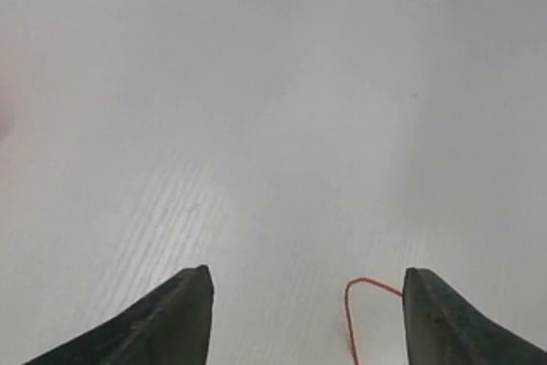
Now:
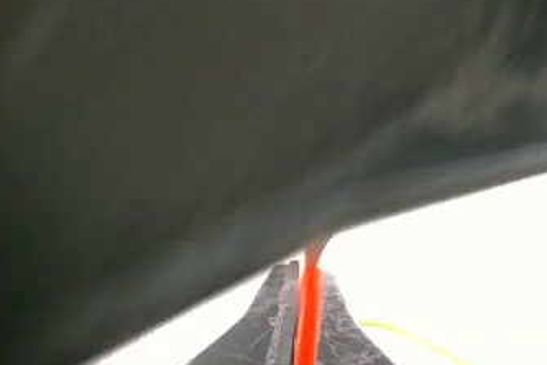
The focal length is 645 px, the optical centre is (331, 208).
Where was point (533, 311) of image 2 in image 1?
out of view
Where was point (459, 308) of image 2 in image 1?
[536, 247]
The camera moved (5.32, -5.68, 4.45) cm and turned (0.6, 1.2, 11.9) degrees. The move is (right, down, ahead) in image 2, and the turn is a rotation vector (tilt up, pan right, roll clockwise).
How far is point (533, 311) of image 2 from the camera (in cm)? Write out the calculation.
Match in image 1: out of view, so can't triangulate
Depth ≈ 39.1 cm
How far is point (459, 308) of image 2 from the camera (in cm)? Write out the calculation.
Match in image 1: (536, 247)
Lens distortion: small
Corrected for the turn = (536, 247) rotated by (-0.6, -1.2, -11.9) degrees = (526, 212)
Shift in y = 212 - 308 = -96 px
Pixels from centre = 212 - 208 = 4 px
Depth = (focal length * move down - pixels from centre * move ahead) / shift = (645 * (-5.68) - 4 * 4.45) / (-96) = (-3663.6 - 17.8) / (-96) = -3681.4 / (-96) = 38.3 cm
